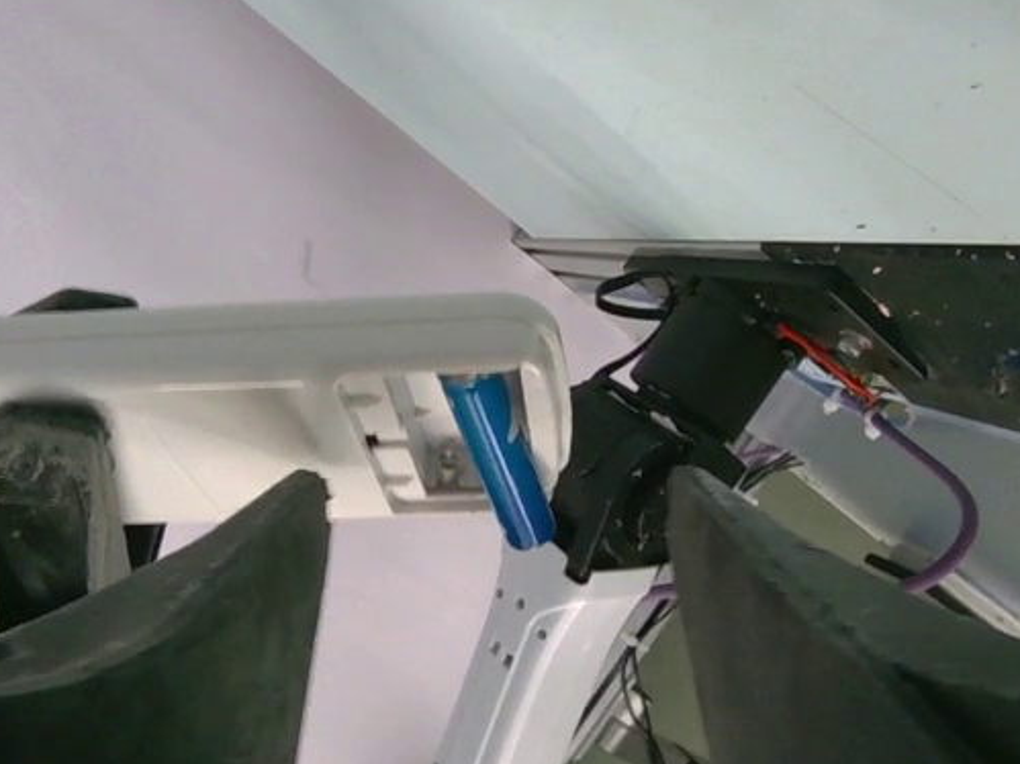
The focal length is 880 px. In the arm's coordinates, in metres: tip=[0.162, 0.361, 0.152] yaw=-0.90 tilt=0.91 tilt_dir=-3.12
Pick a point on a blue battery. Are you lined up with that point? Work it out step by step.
Blue battery: at (481, 401)
Where the gripper would land, going straight down: (515, 465)
Error right in the picture ≈ -0.011 m
Error up in the picture ≈ 0.009 m
Picture right, in the arm's axes = (cos(yaw), sin(yaw)) = (cos(-0.90), sin(-0.90)) = (0.622, -0.783)
Picture up, in the arm's axes = (-sin(yaw), cos(yaw)) = (0.783, 0.622)
Move = error right × picture right + error up × picture up = -0.011 × (0.622, -0.783) + 0.009 × (0.783, 0.622) = (0.000, 0.014) m
Target = tip + move = (0.162, 0.361) + (0.000, 0.014) = (0.162, 0.375) m
Distance to move = √(0.000² + 0.014²) = 0.014 m
Lined up (within 0.02 m)? 0.014 < 0.02, so yes
